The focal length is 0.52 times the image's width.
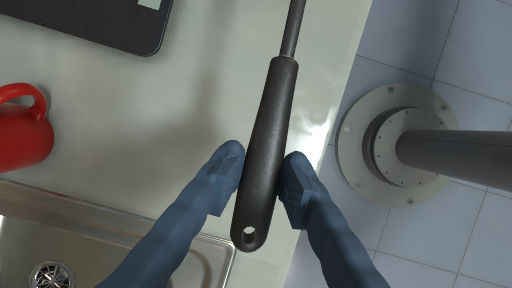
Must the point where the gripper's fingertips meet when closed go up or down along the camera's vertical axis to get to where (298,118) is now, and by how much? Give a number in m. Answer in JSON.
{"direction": "up", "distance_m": 0.048}

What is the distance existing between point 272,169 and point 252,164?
0.49 inches

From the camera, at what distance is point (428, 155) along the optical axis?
0.878 meters

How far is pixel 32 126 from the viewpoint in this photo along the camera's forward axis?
298mm

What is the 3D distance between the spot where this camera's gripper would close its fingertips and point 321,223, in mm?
62

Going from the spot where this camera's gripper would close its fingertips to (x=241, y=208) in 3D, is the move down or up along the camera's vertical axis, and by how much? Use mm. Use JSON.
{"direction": "down", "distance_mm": 24}

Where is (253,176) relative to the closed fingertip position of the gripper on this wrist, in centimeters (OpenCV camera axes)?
(-0.5, 0.4, -1.0)

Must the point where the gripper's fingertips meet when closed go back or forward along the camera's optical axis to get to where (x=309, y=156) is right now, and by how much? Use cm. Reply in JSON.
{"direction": "forward", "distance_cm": 17.0}

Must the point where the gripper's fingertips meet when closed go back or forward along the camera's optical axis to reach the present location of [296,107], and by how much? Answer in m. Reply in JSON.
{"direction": "forward", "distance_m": 0.165}

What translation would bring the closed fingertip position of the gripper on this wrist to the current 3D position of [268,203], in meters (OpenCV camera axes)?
(0.004, 0.021, -0.008)

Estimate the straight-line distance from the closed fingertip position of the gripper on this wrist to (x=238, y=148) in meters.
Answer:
0.025

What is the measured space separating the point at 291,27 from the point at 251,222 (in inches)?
4.71

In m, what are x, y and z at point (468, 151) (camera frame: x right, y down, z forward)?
(0.560, 0.020, 0.723)

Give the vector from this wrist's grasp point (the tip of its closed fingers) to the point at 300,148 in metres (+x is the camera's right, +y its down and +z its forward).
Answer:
(0.053, -0.010, 0.169)

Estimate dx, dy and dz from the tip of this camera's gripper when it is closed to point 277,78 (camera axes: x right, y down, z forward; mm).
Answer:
(9, -55, -13)

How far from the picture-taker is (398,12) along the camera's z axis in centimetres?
117.8

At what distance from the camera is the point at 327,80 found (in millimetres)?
340

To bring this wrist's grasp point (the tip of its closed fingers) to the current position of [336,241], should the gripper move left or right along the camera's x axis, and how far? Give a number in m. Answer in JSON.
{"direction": "right", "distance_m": 0.029}

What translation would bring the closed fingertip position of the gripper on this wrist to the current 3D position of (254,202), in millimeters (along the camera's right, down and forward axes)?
(-4, 20, -9)
